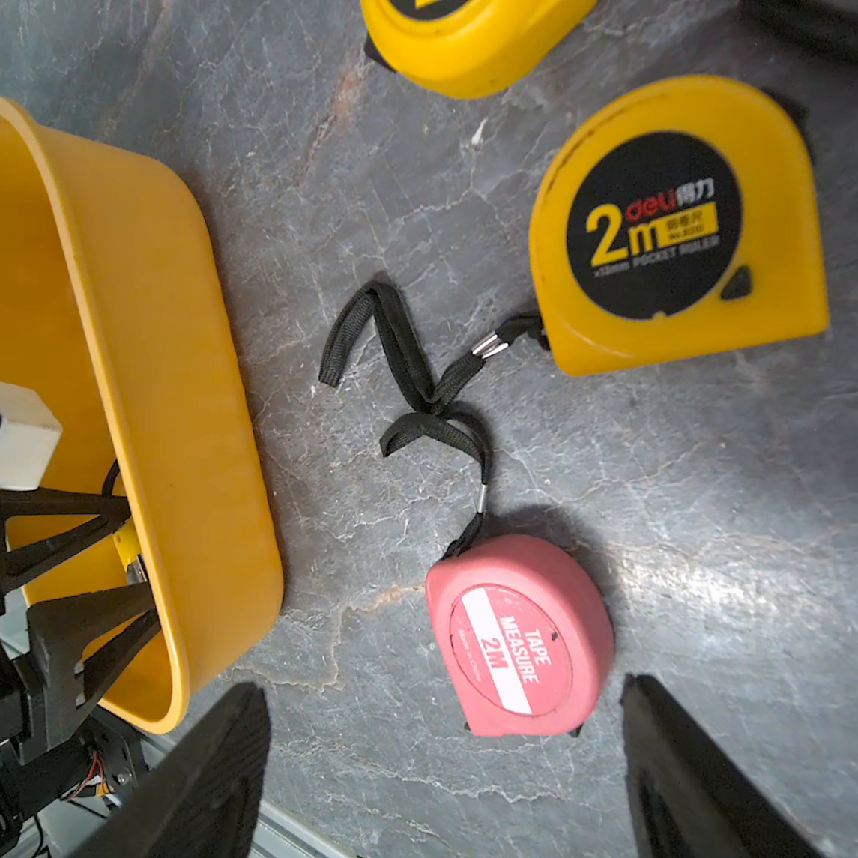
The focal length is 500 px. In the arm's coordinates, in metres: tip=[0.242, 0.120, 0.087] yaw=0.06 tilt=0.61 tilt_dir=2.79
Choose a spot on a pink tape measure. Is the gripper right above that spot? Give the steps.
Pink tape measure: pixel (518, 607)
Spot straight below the gripper: (571, 562)
Error right in the picture ≈ -0.013 m
Error up in the picture ≈ -0.013 m
Picture right, in the arm's axes = (cos(yaw), sin(yaw)) = (cos(0.06), sin(0.06)) = (0.998, 0.060)
Picture up, in the arm's axes = (-sin(yaw), cos(yaw)) = (-0.060, 0.998)
Move = error right · picture right + error up · picture up = -0.013 · (0.998, 0.060) + (-0.013) · (-0.060, 0.998) = (-0.012, -0.014) m
New position = tip + move = (0.242, 0.120) + (-0.012, -0.014) = (0.230, 0.106) m
Length of the move = √((-0.012)² + (-0.014)²) = 0.018 m
Lined up (within 0.02 m)? 0.018 < 0.02, so yes
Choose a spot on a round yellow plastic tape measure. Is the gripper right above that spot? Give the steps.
Round yellow plastic tape measure: pixel (677, 264)
Spot straight below the gripper: (571, 562)
Error right in the picture ≈ 0.025 m
Error up in the picture ≈ 0.080 m
Picture right, in the arm's axes = (cos(yaw), sin(yaw)) = (cos(0.06), sin(0.06)) = (0.998, 0.060)
Picture up, in the arm's axes = (-sin(yaw), cos(yaw)) = (-0.060, 0.998)
Move = error right · picture right + error up · picture up = 0.025 · (0.998, 0.060) + 0.080 · (-0.060, 0.998) = (0.020, 0.081) m
New position = tip + move = (0.242, 0.120) + (0.020, 0.081) = (0.262, 0.201) m
Length of the move = √(0.020² + 0.081²) = 0.083 m
Lined up (within 0.02 m)? 0.083 ≥ 0.02, so no
